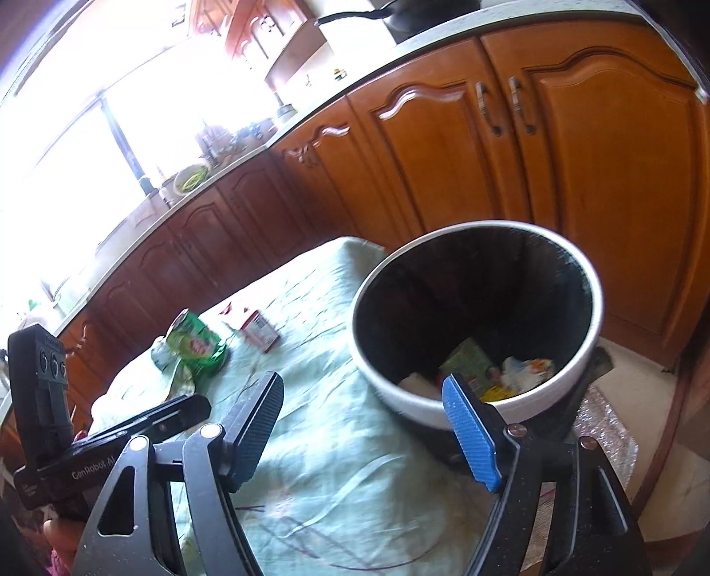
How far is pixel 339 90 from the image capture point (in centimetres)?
60.5

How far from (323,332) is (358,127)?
2.324ft

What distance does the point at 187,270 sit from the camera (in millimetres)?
1326

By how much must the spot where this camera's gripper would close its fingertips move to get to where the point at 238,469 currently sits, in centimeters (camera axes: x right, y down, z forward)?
(-3.8, 1.3, -6.4)

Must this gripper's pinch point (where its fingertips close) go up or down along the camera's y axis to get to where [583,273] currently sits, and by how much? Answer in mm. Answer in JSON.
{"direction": "up", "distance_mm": 60}

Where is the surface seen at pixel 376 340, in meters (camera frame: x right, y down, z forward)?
(0.014, 0.031, 0.231)

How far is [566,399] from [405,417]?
11.0 cm

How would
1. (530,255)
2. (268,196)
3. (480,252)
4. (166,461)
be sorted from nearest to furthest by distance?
(166,461)
(530,255)
(480,252)
(268,196)

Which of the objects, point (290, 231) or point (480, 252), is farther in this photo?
point (290, 231)

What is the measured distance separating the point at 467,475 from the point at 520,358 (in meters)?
0.155

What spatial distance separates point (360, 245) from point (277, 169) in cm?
127.5

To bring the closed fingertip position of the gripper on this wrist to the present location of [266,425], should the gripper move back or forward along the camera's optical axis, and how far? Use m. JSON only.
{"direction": "back", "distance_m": 0.036}

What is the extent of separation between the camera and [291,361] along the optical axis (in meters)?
0.266

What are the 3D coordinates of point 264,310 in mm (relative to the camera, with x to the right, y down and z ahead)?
(-141, 9, 385)

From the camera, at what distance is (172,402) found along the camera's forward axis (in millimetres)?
135

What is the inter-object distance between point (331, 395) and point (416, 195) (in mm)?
694

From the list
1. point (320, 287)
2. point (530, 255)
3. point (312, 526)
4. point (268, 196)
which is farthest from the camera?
point (268, 196)

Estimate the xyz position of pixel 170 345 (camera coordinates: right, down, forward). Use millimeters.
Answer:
(-245, 53, 286)

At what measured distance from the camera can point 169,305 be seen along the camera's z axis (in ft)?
4.318

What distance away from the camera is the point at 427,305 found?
0.291 metres

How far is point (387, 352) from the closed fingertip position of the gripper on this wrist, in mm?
111

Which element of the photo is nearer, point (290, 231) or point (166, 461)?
point (166, 461)

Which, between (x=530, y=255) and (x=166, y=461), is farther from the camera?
(x=530, y=255)

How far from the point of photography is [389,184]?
811 mm

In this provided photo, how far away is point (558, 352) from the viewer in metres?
0.215

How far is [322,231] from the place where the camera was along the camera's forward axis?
5.201ft

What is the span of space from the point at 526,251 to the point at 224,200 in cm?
152.1
